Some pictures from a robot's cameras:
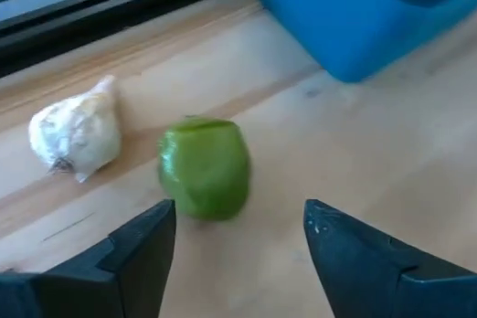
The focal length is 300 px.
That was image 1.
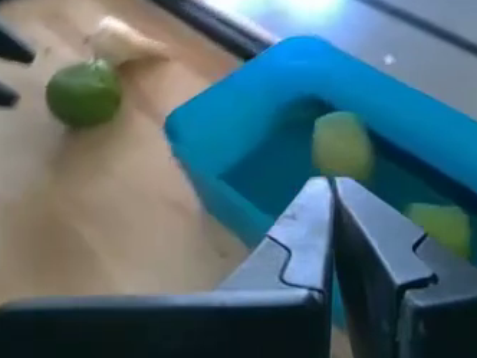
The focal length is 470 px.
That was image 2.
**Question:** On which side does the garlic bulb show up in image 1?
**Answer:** left

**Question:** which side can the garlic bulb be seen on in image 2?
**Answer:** left

